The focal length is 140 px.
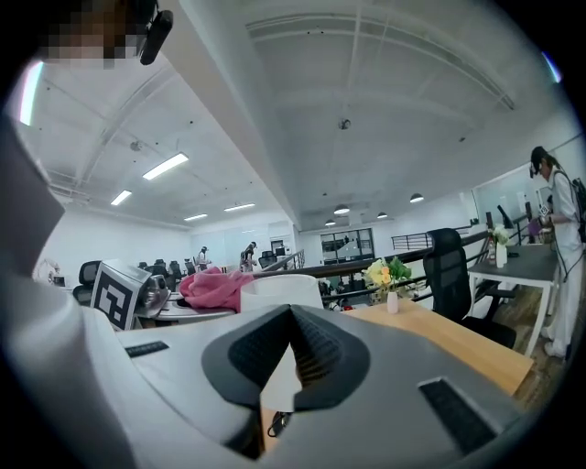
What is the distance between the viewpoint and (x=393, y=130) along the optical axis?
89.19 inches

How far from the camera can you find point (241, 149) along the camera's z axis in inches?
44.97

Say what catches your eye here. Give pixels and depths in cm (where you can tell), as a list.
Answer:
- shade (279, 289)
- cloth (212, 288): 17.2 cm

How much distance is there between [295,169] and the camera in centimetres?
377.1

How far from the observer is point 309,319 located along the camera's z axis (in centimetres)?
9.1

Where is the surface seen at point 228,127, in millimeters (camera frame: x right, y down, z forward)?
(-494, -818, 859)

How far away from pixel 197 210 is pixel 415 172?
855.0 cm

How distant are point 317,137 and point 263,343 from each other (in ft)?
11.096

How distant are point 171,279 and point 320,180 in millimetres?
4605

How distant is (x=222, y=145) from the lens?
8.330ft

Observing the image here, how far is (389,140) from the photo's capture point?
102.18 inches

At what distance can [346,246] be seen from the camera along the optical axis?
6537 millimetres

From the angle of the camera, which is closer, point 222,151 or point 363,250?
point 222,151

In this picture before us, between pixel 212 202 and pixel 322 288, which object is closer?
pixel 212 202

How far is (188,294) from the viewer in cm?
16.3

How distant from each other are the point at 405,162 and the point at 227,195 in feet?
20.705

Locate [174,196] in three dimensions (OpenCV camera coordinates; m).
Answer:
(-4.150, -1.314, 3.924)

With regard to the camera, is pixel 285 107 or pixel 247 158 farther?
pixel 285 107
